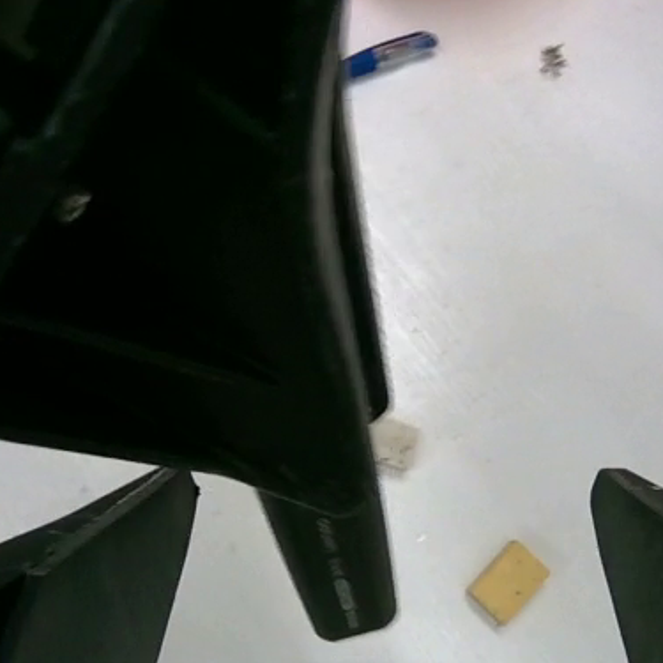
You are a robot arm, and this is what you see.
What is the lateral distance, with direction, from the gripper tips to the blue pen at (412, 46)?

Probably 0.4in to the right.

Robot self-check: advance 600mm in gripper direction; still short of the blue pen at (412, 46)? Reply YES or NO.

NO

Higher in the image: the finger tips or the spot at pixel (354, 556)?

The finger tips are higher in the image.

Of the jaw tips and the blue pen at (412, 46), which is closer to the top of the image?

The blue pen at (412, 46) is nearer the top of the image than the jaw tips.

